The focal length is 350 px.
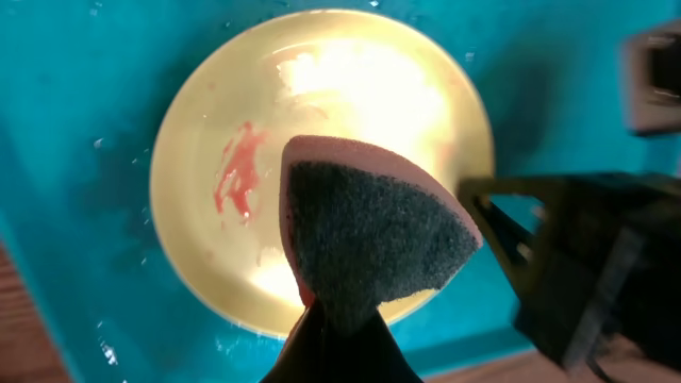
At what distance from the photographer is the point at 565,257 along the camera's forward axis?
0.141 m

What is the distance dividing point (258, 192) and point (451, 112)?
0.124m

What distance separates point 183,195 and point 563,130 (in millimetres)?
246

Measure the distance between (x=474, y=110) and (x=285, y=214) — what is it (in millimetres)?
168

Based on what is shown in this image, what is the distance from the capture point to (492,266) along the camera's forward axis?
258 mm

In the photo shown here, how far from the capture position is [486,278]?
10.24 inches

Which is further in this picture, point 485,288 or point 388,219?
point 485,288

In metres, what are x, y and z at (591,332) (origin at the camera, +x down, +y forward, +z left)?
(0.052, 0.128, -0.093)

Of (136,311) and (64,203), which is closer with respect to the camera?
(64,203)

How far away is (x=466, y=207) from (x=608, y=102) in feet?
0.415

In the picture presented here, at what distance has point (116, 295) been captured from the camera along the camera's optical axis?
0.205 meters

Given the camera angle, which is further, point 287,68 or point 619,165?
point 619,165

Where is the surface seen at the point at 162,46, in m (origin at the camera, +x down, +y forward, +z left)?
(-0.072, 0.168, 0.088)

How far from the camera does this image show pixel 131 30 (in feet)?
0.536

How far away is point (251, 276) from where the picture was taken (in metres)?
0.217

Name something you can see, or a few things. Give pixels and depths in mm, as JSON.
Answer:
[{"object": "plate", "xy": [202, 117], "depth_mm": 183}]

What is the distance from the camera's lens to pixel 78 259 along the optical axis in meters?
0.193

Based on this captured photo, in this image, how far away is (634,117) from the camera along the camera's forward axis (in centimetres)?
13.3
